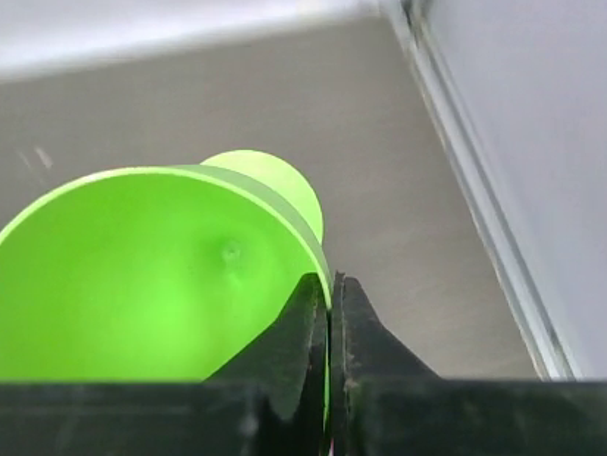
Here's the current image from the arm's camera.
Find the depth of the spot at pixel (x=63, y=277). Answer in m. about 0.140 m
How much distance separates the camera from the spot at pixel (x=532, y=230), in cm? about 58.3 cm
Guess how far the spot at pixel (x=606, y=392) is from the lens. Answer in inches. about 1.3 in
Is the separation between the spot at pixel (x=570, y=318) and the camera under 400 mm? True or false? false
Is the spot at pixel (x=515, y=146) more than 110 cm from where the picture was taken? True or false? false
